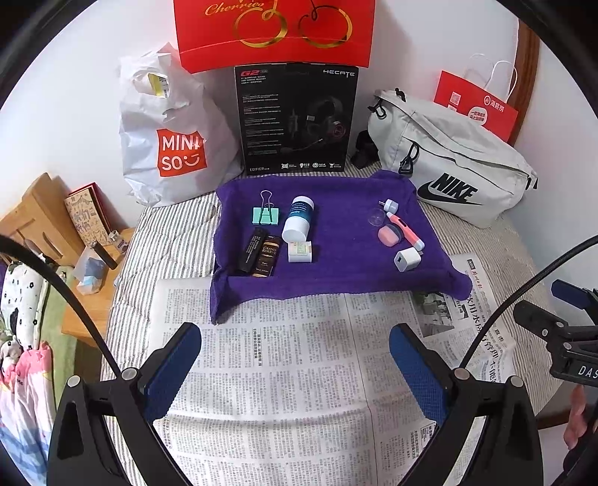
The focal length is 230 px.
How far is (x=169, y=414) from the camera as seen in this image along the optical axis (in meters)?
0.198

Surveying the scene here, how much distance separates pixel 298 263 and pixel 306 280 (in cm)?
5.4

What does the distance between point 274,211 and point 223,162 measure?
5.82 inches

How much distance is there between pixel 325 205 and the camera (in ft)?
1.301

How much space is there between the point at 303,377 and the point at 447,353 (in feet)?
0.649

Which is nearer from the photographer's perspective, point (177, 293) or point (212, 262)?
point (177, 293)

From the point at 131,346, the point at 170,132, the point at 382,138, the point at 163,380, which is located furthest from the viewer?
the point at 382,138

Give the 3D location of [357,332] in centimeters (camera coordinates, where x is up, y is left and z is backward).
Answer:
(-9.2, -7.8, -27.1)

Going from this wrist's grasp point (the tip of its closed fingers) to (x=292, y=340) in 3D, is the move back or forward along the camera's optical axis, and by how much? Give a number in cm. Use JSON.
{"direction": "forward", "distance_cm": 13.6}

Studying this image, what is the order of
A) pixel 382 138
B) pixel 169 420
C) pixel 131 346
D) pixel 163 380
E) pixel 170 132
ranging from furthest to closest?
1. pixel 382 138
2. pixel 170 132
3. pixel 131 346
4. pixel 169 420
5. pixel 163 380

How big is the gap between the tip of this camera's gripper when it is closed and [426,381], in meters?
0.081

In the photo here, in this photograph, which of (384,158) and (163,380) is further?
(384,158)

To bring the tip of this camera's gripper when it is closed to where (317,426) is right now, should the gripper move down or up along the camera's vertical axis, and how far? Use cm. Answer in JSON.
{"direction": "down", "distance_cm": 14.6}

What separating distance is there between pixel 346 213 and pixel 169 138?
32.7 centimetres

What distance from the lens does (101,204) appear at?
0.529 meters

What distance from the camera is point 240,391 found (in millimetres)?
226

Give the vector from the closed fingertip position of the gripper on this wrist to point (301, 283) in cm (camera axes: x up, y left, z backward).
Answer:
(0.7, -0.7, -14.4)

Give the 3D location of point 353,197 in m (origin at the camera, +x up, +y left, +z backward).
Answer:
(0.116, -0.108, -0.404)

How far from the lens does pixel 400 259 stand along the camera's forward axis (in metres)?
0.315

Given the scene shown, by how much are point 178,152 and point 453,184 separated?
1.606ft

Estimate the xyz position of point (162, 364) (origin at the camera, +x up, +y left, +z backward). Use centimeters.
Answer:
(-4.0, 5.0, -6.9)

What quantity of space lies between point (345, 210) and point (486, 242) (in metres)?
0.325

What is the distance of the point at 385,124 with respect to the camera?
37.4 cm

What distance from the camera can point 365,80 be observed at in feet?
1.212

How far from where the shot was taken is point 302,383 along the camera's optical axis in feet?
0.767

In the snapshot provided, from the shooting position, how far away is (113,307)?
11.03 inches

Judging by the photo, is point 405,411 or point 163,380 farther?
point 405,411
